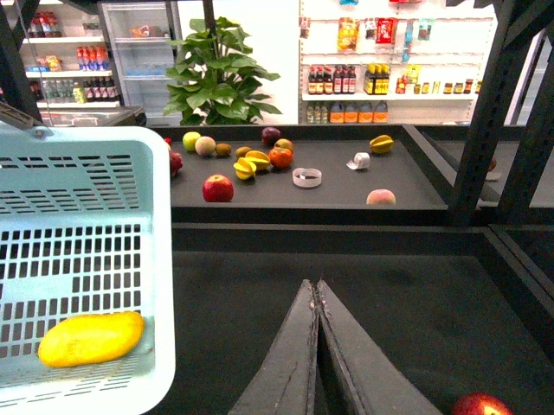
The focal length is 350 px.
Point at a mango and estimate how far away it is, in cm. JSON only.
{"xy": [91, 338], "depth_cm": 41.9}
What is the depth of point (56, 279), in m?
0.490
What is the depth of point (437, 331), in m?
0.622
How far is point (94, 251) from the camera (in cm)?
50.9
